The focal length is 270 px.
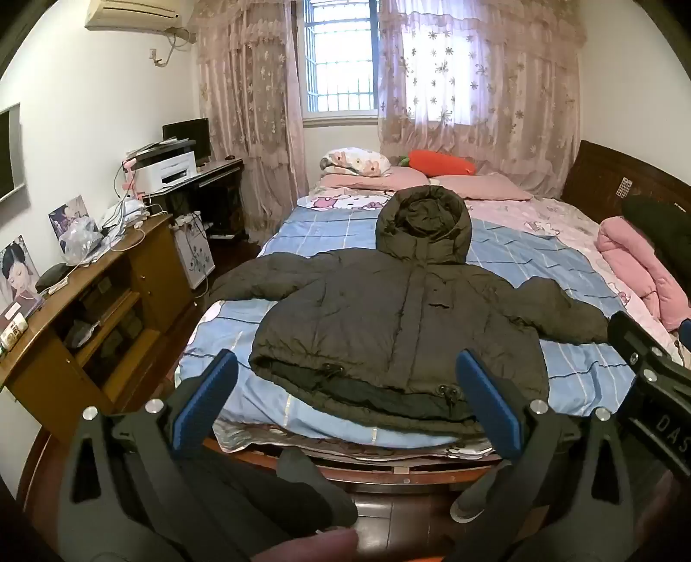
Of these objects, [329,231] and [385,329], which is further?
[329,231]

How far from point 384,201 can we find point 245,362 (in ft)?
3.653

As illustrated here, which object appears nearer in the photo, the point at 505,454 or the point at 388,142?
the point at 505,454

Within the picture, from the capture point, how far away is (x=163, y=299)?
117.0 cm

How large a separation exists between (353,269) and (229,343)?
387 mm

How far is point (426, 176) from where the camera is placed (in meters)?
1.666

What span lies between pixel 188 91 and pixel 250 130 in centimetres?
71.9

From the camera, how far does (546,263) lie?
2.605ft

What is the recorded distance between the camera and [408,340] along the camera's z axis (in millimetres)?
512

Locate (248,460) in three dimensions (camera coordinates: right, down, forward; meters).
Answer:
(-0.253, 0.479, 0.533)

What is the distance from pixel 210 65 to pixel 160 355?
83.77 inches

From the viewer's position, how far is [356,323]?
1.792 ft

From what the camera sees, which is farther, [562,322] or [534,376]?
[562,322]

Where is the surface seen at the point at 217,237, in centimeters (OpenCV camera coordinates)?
(-103.2, -30.0, 196.3)

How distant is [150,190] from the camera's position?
1103 mm

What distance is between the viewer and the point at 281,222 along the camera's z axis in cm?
205.0

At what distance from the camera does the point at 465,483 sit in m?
0.454

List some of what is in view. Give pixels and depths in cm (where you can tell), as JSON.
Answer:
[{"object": "dark olive hooded puffer jacket", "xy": [401, 311], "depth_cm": 60.8}, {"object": "wooden cabinet", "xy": [108, 298]}]
